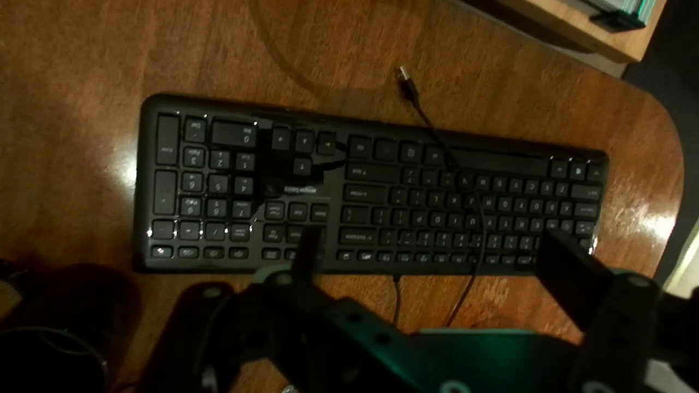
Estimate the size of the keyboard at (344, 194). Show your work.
Real size ≈ 44.3 cm
Edge pixels: (136, 182), (599, 210)
Size in pixels = sqrt((599 - 136)^2 + (210 - 182)^2) = 464 px
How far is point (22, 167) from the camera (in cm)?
29.3
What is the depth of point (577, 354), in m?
0.079
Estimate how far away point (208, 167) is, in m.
0.312
